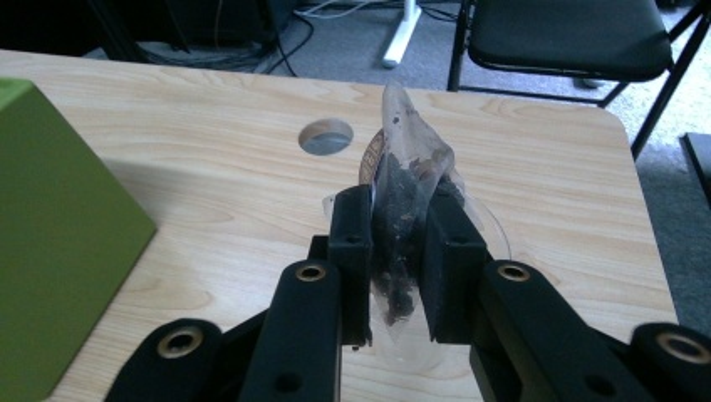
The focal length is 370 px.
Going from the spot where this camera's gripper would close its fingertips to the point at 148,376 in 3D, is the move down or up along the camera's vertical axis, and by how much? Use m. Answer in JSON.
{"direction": "down", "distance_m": 0.017}

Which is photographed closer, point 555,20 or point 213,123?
point 213,123

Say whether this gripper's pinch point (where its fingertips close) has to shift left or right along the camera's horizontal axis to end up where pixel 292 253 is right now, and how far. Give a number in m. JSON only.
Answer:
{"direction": "left", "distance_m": 0.052}

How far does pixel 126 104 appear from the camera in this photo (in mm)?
386

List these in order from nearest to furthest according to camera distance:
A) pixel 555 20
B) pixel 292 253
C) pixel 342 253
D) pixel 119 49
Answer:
pixel 342 253 → pixel 292 253 → pixel 555 20 → pixel 119 49

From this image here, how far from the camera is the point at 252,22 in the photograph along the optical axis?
1.454 metres

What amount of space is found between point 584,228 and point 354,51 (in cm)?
151.4

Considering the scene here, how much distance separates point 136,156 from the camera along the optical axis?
332 mm

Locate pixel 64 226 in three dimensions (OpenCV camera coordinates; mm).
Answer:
(-162, 14, 202)

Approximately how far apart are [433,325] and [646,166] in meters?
1.292

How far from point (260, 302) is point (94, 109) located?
311 mm

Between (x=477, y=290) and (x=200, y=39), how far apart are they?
1.639m

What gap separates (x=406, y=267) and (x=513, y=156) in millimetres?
240

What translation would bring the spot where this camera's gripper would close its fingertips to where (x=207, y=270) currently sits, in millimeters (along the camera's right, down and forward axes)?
(-111, 39, 139)

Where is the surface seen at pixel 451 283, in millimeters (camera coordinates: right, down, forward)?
(21, 18, 78)

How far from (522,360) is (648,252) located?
0.799ft

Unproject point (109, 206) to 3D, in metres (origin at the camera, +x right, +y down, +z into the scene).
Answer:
(-0.155, 0.003, 0.230)

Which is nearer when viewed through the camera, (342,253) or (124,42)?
(342,253)

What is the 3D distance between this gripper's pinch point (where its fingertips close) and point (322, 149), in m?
0.225

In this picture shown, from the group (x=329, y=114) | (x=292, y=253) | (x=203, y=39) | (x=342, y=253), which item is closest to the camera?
(x=342, y=253)

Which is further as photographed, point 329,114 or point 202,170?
point 329,114

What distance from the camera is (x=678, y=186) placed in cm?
100.6

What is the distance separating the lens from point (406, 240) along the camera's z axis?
0.092 metres

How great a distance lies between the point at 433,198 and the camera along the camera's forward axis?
95 millimetres

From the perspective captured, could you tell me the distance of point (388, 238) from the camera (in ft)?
0.304

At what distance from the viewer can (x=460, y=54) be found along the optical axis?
80.6cm

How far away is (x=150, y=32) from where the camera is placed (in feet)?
4.517
